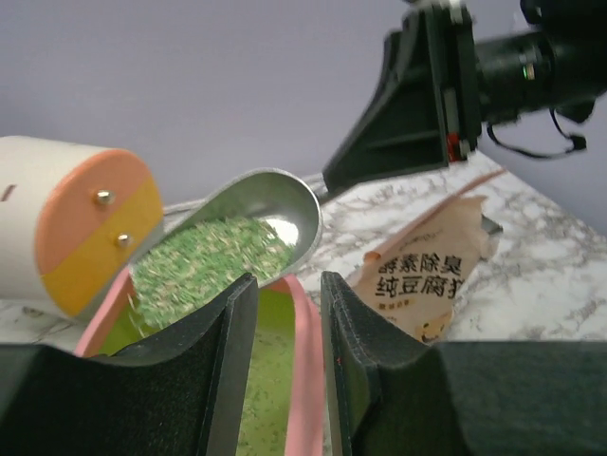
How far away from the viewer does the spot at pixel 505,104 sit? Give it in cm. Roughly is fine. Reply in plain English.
Measured from the camera, the spot at pixel 505,104 is 25cm away.
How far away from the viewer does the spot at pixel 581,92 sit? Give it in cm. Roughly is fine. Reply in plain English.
Measured from the camera, the spot at pixel 581,92 is 25cm away.
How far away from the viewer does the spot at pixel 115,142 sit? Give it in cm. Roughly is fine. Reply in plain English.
Measured from the camera, the spot at pixel 115,142 is 67cm away.
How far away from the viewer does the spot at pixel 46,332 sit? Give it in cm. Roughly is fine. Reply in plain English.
Measured from the camera, the spot at pixel 46,332 is 56cm away.
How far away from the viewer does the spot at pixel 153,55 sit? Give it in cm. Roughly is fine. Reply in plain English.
Measured from the camera, the spot at pixel 153,55 is 60cm away.
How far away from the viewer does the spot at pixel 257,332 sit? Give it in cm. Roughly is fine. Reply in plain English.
Measured from the camera, the spot at pixel 257,332 is 56cm away.
